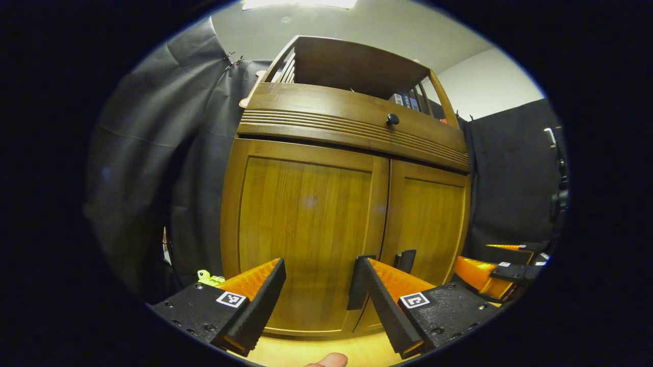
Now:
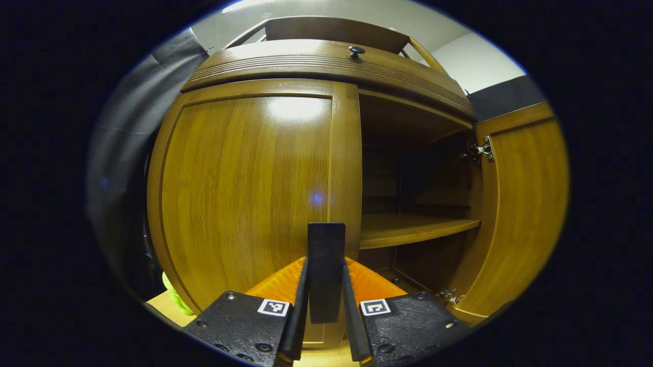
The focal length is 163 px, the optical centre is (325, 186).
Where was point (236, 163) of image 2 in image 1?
[310, 219]
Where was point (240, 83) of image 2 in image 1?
[303, 146]
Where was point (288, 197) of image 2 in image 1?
[342, 240]
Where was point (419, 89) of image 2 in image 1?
[430, 157]
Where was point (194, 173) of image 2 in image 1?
[274, 222]
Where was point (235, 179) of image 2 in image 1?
[309, 229]
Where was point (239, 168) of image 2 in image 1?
[312, 222]
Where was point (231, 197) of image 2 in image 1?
[306, 240]
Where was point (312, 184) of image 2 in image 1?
[356, 233]
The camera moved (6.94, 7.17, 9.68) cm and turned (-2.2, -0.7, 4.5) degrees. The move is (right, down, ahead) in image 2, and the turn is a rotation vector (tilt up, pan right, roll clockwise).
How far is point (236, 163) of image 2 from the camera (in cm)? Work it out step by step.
In image 1: (310, 219)
Lens distortion: too large to triangulate
Depth by eye ~ 13.8 cm
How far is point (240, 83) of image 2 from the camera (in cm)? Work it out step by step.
In image 1: (303, 146)
Lens distortion: too large to triangulate
Depth by eye ~ 14.1 cm
